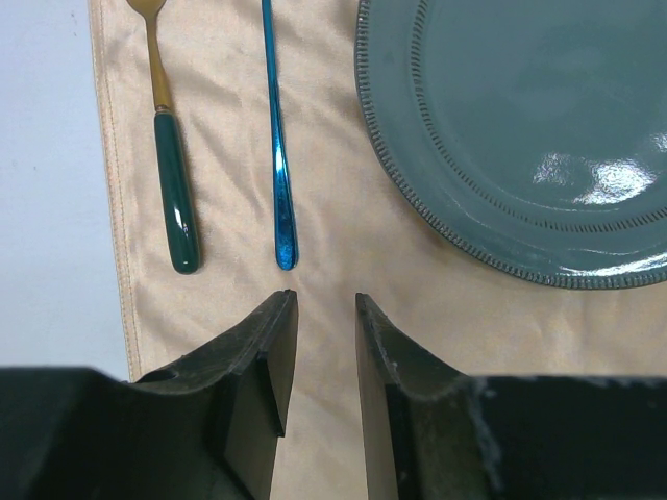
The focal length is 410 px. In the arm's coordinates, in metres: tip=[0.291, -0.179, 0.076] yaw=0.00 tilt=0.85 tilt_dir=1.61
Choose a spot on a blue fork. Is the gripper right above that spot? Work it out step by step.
Blue fork: at (283, 208)
Where the gripper would land: (334, 280)
Offset right in the image ≈ -0.026 m
Offset up in the image ≈ 0.037 m
Image right, in the arm's axes = (cos(yaw), sin(yaw)) = (cos(0.00), sin(0.00)) = (1.000, 0.000)
Image up, in the arm's axes = (-sin(yaw), cos(yaw)) = (0.000, 1.000)
Move = offset right × image right + offset up × image up = -0.026 × (1.000, 0.000) + 0.037 × (0.000, 1.000) = (-0.026, 0.037) m
Goal = tip + move = (0.291, -0.179) + (-0.026, 0.037) = (0.265, -0.142) m
Distance to move = √((-0.026)² + 0.037²) = 0.045 m
Lined up (within 0.02 m)? 0.045 ≥ 0.02, so no
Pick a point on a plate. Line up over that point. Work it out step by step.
Plate: at (515, 114)
Where the gripper would land: (334, 280)
Offset right in the image ≈ 0.086 m
Offset up in the image ≈ 0.082 m
Image right, in the arm's axes = (cos(yaw), sin(yaw)) = (cos(0.00), sin(0.00)) = (1.000, 0.000)
Image up, in the arm's axes = (-sin(yaw), cos(yaw)) = (0.000, 1.000)
Move = offset right × image right + offset up × image up = 0.086 × (1.000, 0.000) + 0.082 × (0.000, 1.000) = (0.086, 0.082) m
Goal = tip + move = (0.291, -0.179) + (0.086, 0.082) = (0.377, -0.097) m
Distance to move = √(0.086² + 0.082²) = 0.119 m
Lined up to begin with (within 0.02 m)? 0.119 ≥ 0.02, so no
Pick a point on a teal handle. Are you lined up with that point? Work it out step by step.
Teal handle: at (177, 202)
Where the gripper would land: (334, 280)
Offset right in the image ≈ -0.078 m
Offset up in the image ≈ 0.039 m
Image right, in the arm's axes = (cos(yaw), sin(yaw)) = (cos(0.00), sin(0.00)) = (1.000, 0.000)
Image up, in the arm's axes = (-sin(yaw), cos(yaw)) = (0.000, 1.000)
Move = offset right × image right + offset up × image up = -0.078 × (1.000, 0.000) + 0.039 × (0.000, 1.000) = (-0.078, 0.039) m
Goal = tip + move = (0.291, -0.179) + (-0.078, 0.039) = (0.213, -0.140) m
Distance to move = √((-0.078)² + 0.039²) = 0.087 m
Lined up (within 0.02 m)? 0.087 ≥ 0.02, so no
